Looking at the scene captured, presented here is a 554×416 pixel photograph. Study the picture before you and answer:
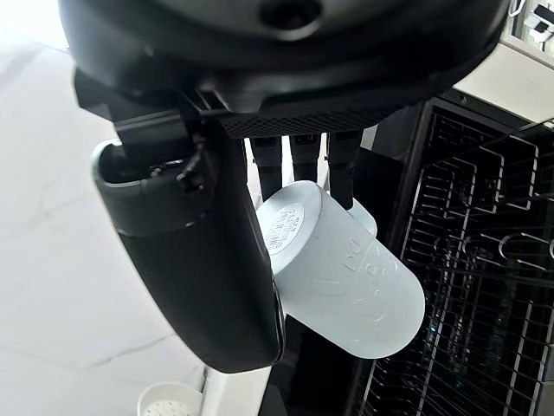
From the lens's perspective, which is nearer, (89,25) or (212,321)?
(89,25)

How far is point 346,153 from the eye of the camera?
14.1 centimetres

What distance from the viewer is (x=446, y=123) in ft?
1.127

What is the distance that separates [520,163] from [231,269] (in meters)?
0.448

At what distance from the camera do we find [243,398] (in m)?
0.238

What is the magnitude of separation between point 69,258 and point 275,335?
24.52 inches

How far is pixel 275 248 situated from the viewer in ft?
0.353

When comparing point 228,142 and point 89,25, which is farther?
point 228,142

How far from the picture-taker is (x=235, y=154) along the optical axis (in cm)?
6.5

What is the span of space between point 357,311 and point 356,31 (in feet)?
0.353

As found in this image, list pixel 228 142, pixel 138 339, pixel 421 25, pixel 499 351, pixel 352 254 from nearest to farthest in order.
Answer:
1. pixel 421 25
2. pixel 228 142
3. pixel 352 254
4. pixel 499 351
5. pixel 138 339

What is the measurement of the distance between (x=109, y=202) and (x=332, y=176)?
124 mm

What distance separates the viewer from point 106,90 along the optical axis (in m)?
0.048

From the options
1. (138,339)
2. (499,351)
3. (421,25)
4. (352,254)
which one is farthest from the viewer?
(138,339)

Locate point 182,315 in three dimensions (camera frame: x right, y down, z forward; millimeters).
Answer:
(-26, 28, 72)

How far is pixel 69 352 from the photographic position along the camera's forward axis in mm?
529

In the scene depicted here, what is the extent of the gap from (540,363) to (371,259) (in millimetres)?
386

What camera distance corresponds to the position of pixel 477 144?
13.80 inches

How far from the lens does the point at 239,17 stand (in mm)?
38

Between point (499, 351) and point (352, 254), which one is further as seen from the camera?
point (499, 351)

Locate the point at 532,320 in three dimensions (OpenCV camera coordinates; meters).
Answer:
(0.331, 0.135, 0.327)

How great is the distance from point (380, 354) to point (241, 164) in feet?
0.428

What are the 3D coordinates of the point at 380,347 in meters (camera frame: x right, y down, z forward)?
(0.054, 0.068, 0.133)
